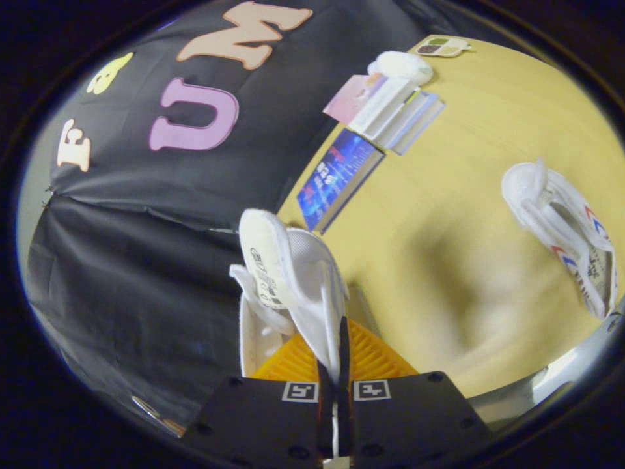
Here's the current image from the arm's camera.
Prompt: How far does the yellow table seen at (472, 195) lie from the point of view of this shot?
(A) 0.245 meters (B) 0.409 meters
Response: A

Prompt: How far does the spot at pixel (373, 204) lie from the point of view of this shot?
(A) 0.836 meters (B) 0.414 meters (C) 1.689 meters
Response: B

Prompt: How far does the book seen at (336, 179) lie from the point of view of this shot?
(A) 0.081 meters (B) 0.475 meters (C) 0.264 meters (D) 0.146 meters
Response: B

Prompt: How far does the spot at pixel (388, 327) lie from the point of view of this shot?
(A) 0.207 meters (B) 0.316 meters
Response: B

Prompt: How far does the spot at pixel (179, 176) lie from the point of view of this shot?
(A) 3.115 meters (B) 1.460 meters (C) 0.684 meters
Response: C

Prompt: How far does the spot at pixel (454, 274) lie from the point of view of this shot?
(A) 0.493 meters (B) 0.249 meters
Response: B

